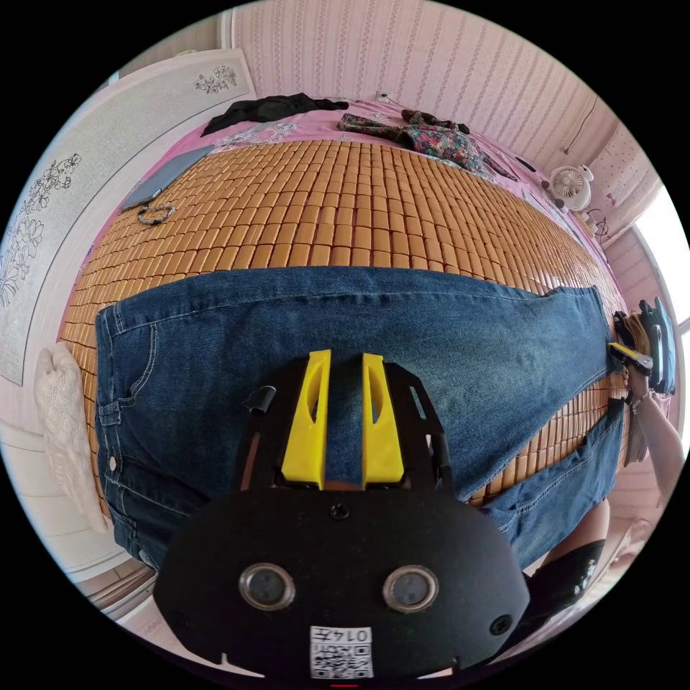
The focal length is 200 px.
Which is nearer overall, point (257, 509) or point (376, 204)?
point (257, 509)

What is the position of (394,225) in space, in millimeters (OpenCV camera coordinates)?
(68, -182, 254)

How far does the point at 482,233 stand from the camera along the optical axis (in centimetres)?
28.3

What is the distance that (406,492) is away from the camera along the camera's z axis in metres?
0.05

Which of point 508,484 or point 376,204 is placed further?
point 376,204

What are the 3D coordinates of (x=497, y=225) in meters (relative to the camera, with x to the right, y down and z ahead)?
(0.316, -0.266, 0.304)

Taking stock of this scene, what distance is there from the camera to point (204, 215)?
0.25 metres

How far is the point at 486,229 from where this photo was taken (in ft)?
0.96

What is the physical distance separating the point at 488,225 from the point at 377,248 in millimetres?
274

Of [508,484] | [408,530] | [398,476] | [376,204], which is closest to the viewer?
[408,530]

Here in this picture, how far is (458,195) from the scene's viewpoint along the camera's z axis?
0.32 meters

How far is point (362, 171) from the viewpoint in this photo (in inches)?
11.88

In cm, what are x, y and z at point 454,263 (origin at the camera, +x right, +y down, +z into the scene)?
(15.2, -12.5, 24.8)

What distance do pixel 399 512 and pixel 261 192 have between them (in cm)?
42.4

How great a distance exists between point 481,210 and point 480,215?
2.9 cm

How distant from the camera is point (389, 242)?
0.808 feet

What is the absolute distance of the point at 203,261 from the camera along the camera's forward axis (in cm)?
22.3

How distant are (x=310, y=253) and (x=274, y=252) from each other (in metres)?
0.05

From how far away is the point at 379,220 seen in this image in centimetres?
25.5

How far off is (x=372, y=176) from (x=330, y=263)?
9.71 inches

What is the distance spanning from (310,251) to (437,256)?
172 mm

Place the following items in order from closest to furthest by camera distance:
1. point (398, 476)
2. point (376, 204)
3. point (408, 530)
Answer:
point (408, 530), point (398, 476), point (376, 204)
